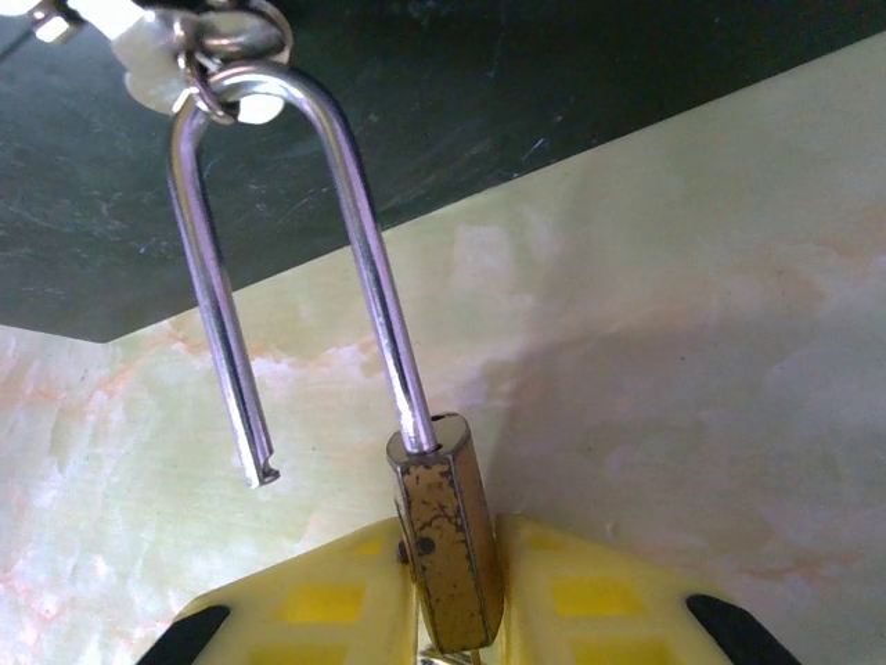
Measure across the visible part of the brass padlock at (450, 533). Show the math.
Real span ≈ 1.4 cm
Opposite edges: (405, 544), (491, 524)
Span in the image = √((491 − 405)² + (544 − 524)²) = 88 px
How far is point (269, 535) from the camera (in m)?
0.120
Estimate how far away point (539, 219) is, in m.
0.105
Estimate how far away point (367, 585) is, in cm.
6.9
